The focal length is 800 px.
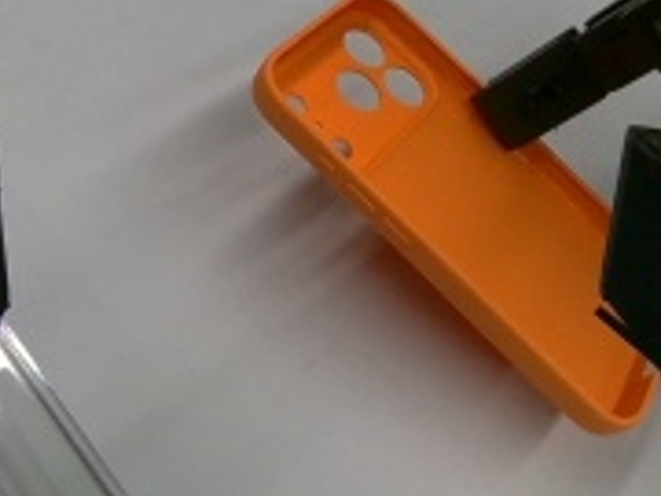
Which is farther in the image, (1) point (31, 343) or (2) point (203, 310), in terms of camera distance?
(2) point (203, 310)

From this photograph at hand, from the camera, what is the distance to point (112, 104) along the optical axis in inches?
11.42

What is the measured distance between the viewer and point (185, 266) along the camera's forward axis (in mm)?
264

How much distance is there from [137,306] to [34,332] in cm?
3.2

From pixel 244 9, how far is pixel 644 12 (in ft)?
0.578

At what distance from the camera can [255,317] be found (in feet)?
0.860

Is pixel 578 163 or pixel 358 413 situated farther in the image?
pixel 578 163

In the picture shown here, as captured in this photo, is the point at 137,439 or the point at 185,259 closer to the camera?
the point at 137,439

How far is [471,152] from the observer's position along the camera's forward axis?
27.1 cm

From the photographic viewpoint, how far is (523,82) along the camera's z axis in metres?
0.261

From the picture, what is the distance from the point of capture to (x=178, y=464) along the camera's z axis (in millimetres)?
230

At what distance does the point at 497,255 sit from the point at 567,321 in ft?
0.100

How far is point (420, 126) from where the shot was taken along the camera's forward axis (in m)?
0.265

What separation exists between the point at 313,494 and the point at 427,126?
12.1 centimetres

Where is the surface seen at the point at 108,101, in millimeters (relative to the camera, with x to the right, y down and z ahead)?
(-84, -55, 290)

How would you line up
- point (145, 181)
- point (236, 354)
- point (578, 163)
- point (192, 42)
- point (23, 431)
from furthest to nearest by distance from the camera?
point (578, 163), point (192, 42), point (145, 181), point (236, 354), point (23, 431)

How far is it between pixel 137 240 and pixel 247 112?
0.245 feet

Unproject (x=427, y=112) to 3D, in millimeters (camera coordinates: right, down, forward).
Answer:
(32, -46, 269)

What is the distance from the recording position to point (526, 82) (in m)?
0.260

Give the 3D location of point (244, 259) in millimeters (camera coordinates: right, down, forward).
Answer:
(-30, 4, 273)

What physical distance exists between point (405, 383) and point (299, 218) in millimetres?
68

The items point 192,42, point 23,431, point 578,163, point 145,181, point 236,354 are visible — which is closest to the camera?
point 23,431

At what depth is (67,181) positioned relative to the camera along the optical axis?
0.267 m
